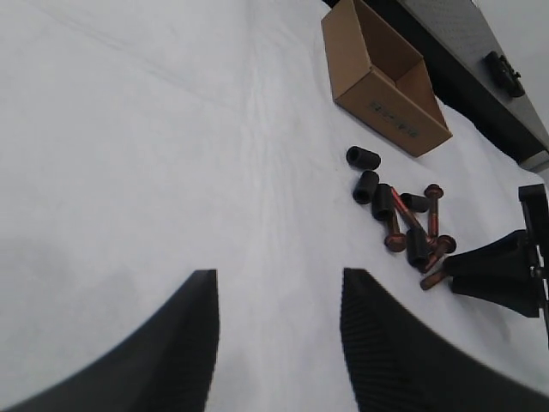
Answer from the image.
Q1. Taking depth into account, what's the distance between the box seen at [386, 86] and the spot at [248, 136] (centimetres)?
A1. approx. 18.2 cm

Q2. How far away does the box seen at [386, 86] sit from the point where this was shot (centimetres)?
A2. approx. 43.4 cm

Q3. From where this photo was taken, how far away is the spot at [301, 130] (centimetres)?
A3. approx. 38.6 cm

